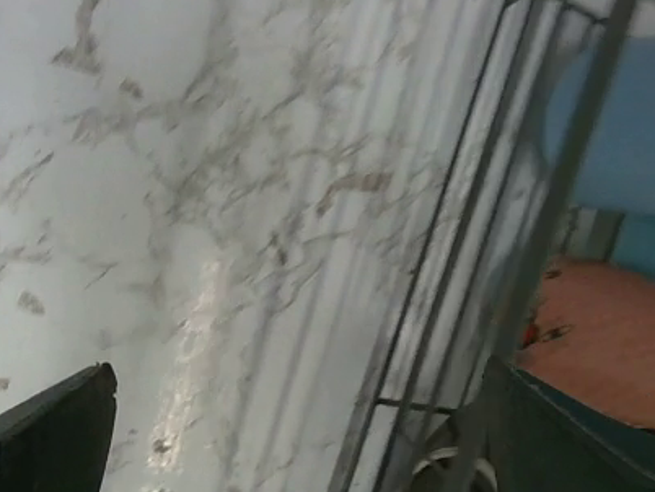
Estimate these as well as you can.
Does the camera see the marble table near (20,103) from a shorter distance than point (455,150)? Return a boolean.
true

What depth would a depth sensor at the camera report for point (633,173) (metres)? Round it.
0.26m

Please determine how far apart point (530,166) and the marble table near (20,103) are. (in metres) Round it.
0.23m

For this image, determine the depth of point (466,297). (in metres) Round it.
0.32m

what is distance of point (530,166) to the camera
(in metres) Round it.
0.32m

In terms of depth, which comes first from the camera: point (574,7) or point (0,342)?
point (0,342)

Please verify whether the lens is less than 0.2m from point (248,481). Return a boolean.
false

